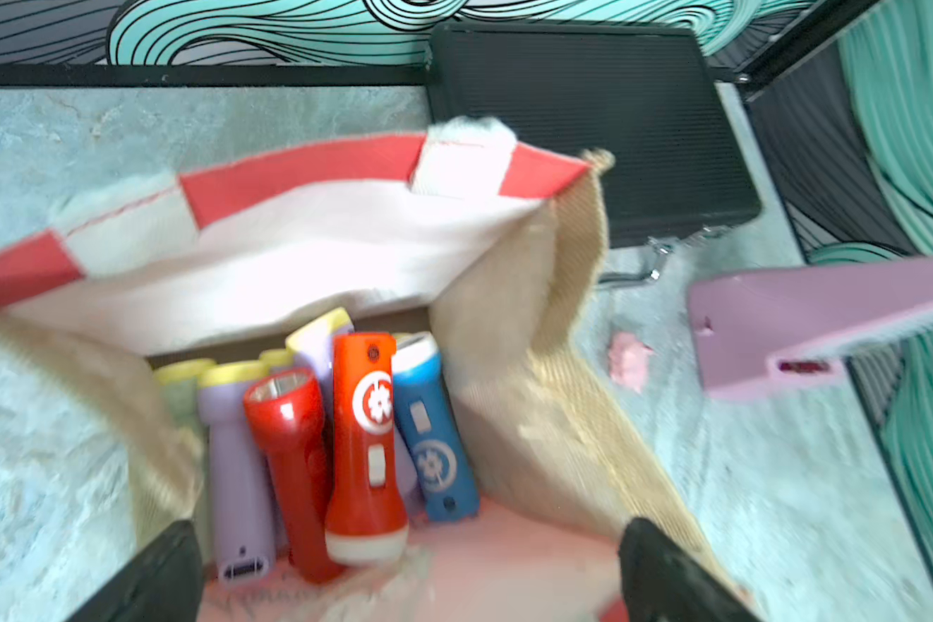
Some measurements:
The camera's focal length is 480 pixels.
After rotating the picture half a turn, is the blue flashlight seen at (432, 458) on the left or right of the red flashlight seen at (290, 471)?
Left
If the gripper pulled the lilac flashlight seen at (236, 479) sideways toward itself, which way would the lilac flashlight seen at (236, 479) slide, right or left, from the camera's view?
Right
